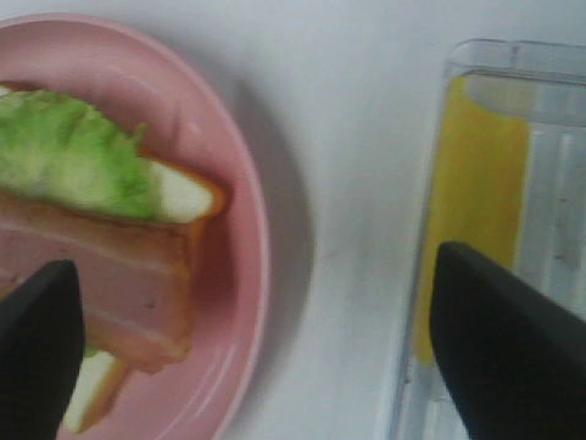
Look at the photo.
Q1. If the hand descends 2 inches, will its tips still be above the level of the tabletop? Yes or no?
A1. Yes.

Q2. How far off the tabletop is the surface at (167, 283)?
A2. Approximately 1.4 inches.

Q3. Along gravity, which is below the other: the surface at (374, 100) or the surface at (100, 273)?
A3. The surface at (374, 100).

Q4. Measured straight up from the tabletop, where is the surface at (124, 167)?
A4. Approximately 1.2 inches.

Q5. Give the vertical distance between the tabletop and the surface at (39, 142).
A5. Approximately 1.1 inches.

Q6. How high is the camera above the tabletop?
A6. Approximately 9.9 inches.

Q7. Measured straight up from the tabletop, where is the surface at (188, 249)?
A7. Approximately 1.3 inches.

